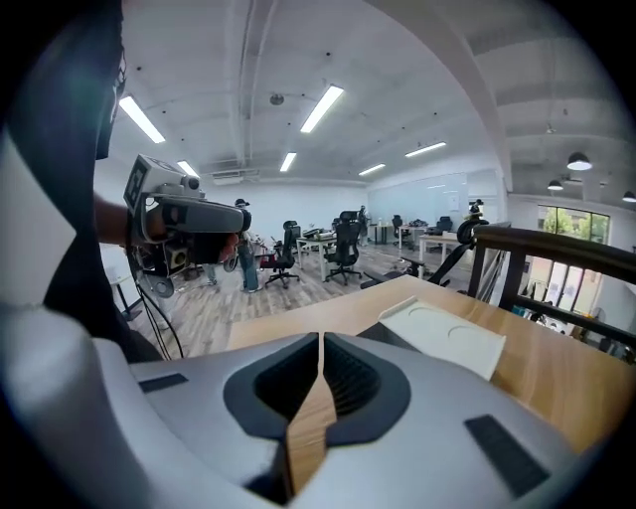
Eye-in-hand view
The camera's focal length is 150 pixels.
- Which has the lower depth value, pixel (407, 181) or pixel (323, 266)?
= pixel (323, 266)
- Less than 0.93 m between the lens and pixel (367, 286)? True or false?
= False
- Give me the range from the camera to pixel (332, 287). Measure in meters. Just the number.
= 2.4
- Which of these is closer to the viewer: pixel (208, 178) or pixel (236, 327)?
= pixel (236, 327)
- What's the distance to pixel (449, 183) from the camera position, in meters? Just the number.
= 3.3
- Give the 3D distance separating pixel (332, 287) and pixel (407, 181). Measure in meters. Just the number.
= 4.6
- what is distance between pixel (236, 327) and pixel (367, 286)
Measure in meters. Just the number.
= 1.1
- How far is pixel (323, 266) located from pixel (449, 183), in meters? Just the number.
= 4.4
